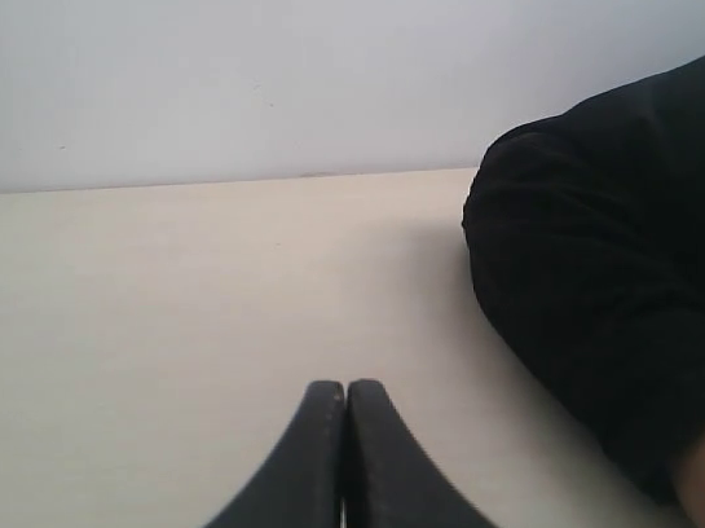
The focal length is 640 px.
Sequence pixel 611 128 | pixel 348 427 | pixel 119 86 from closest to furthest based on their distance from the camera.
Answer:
1. pixel 348 427
2. pixel 611 128
3. pixel 119 86

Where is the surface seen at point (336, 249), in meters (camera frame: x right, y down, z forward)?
(-0.014, -0.013, 0.574)

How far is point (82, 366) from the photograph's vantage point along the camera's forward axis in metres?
0.426

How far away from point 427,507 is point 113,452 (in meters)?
0.332

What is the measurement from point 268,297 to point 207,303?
0.047m

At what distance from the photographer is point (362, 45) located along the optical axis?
2.154 feet

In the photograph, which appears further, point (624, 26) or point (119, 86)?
point (624, 26)

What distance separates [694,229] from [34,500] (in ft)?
1.438

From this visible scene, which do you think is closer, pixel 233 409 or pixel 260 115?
pixel 233 409

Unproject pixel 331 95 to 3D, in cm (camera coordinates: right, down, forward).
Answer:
(-2.2, -18.1, 68.0)

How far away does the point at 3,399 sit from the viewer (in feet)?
1.305

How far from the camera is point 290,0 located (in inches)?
24.19

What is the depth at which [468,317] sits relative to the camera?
19.42 inches

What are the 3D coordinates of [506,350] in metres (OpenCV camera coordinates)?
(0.110, 0.062, 0.461)

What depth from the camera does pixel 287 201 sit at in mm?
655

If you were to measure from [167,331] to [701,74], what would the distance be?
418 millimetres

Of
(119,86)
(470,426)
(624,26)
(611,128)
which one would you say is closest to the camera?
(470,426)

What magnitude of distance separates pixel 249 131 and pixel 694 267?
44.3 cm

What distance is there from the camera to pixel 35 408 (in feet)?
1.285

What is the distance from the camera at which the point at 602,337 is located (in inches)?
13.87

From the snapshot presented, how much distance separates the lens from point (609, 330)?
351 millimetres

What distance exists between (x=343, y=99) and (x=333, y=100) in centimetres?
1.1

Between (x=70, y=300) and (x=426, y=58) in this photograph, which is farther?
(x=426, y=58)
